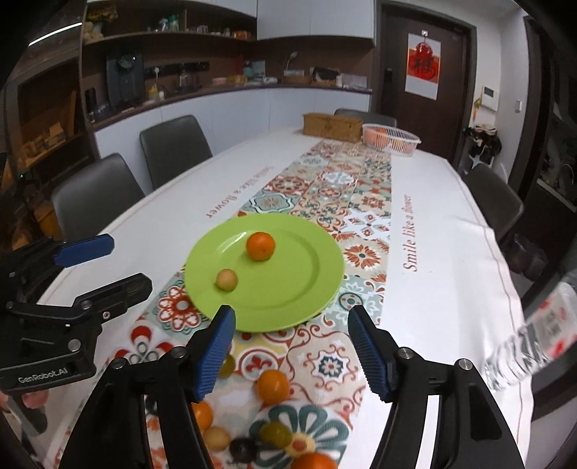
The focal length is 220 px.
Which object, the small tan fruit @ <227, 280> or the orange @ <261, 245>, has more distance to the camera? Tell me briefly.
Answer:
The farther one is the orange.
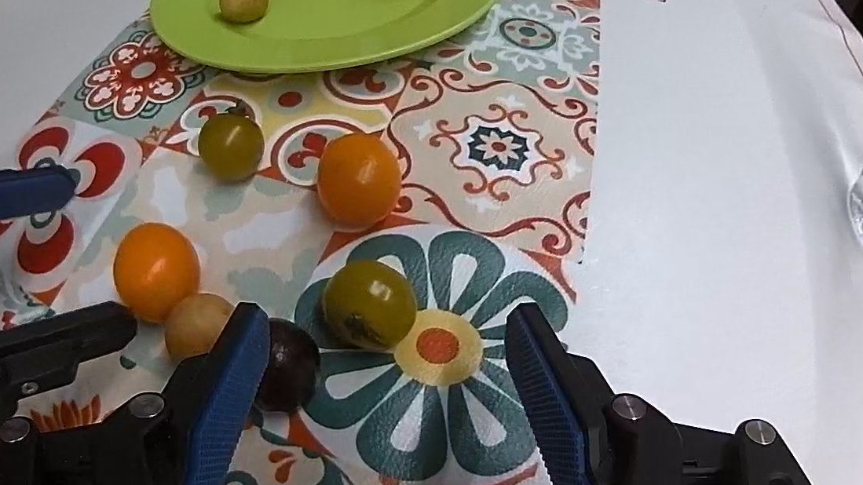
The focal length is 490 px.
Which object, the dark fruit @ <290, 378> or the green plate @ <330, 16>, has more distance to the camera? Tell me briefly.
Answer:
The farther one is the green plate.
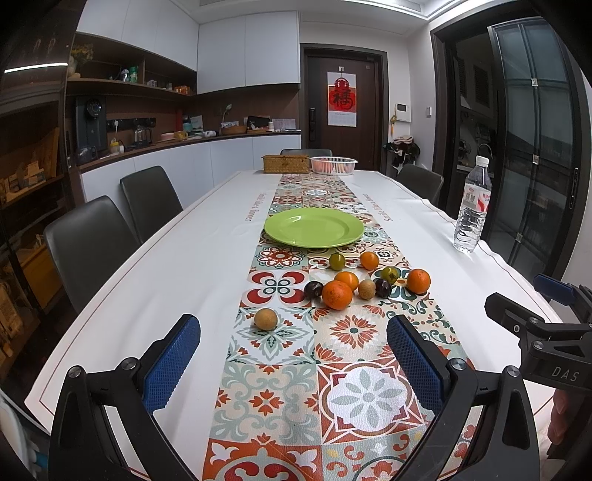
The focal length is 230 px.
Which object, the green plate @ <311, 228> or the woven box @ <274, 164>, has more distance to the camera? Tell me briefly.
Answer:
The farther one is the woven box.
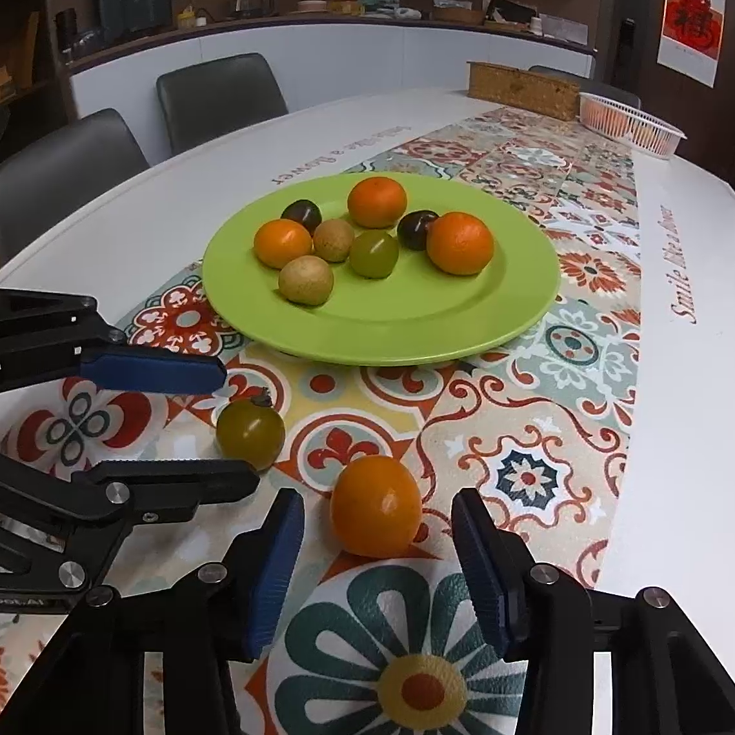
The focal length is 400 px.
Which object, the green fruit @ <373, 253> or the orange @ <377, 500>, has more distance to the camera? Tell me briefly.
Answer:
The farther one is the green fruit.
